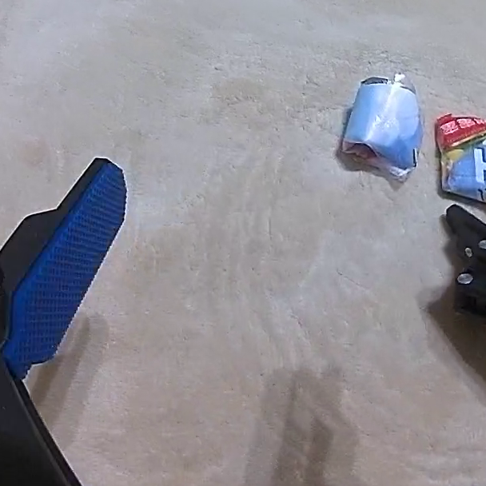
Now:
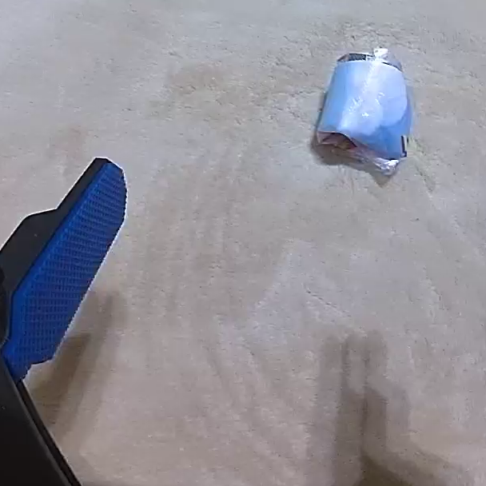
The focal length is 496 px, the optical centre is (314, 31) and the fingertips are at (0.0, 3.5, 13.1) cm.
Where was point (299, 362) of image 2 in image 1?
[337, 330]
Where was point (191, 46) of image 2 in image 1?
[233, 63]
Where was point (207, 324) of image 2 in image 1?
[260, 298]
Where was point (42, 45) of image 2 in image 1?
[100, 54]
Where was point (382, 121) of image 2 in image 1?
[399, 135]
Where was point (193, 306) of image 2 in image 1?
[249, 283]
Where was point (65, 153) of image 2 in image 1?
[129, 152]
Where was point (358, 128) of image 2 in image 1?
[380, 140]
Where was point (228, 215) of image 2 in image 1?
[272, 208]
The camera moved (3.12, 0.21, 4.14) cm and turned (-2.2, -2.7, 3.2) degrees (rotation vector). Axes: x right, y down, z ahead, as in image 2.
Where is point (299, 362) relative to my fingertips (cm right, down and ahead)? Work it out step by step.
Same point in image 1: (337, 330)
Lens distortion: too large to triangulate
Estimated depth: about 15.1 cm
Right of the camera: about -0.5 cm
Down from the camera: about 12.0 cm
Offset = (right, down, depth) - fingertips = (-0.5, 12.0, 15.1) - (0.0, 3.5, 13.1) = (-0.5, 8.5, 2.0) cm
If I closed now, would that point be between the fingertips? no
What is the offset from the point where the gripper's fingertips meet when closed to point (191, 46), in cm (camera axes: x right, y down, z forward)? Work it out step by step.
Same point in image 1: (233, 63)
Lens distortion: small
Corrected for the turn = (233, 63) rotated by (2.2, 2.7, -3.2) degrees = (258, 48)
Shift in x = 258 - 191 = 67 px
Pixels from centre = 258 - 314 = -56 px
Depth = (focal length * move right - pixels from centre * move ahead) / shift = (496 * 3.12 - (-56) * 4.14) / 67 = (1547.52 - (-231.84)) / 67 = 1779.36 / 67 = 26.6 cm
Right of the camera = (x - centre x) * depth / focal length = (191 - 314) * 26.6 / 496 = -6.6 cm
Down from the camera = (y - centre y) * depth / focal length = (46 - 31) * 26.6 / 496 = 0.8 cm
Offset = (right, down, depth) - fingertips = (-6.6, 0.8, 26.6) - (0.0, 3.5, 13.1) = (-6.6, -2.7, 13.5) cm
If I closed now, would that point be between the fingertips? no
